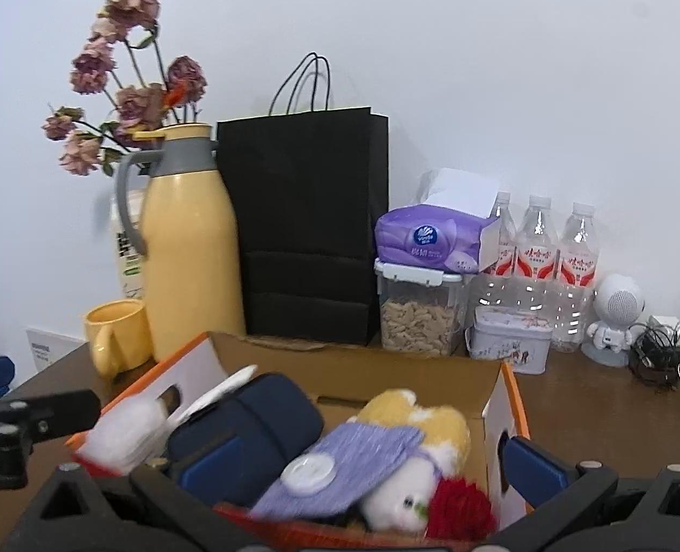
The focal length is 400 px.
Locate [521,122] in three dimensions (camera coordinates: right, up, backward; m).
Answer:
(0.260, 0.240, -0.526)

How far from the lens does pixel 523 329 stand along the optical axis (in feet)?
1.540

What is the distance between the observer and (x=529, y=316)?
502 mm

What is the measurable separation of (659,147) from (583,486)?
638 millimetres

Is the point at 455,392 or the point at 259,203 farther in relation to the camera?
the point at 259,203

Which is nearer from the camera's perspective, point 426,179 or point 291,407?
point 291,407

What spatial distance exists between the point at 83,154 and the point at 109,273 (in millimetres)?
420

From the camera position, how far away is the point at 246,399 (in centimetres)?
29.4

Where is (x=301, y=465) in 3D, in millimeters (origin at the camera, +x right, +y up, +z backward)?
(-30, -139, -274)

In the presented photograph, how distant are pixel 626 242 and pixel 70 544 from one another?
684 millimetres

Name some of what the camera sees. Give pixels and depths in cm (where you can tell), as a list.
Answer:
- plush toy (417,429): 27.8 cm
- navy pouch (245,435)
- brown table (617,440): 32.6 cm
- purple bottle (342,467): 27.0 cm

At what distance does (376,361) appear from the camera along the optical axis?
15.60 inches

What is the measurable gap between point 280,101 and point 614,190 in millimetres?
550

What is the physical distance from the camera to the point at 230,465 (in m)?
0.112

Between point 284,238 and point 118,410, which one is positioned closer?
point 118,410

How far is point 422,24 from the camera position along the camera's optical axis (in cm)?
53.1

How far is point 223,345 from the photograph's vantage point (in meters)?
0.440

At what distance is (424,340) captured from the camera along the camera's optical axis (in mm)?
513
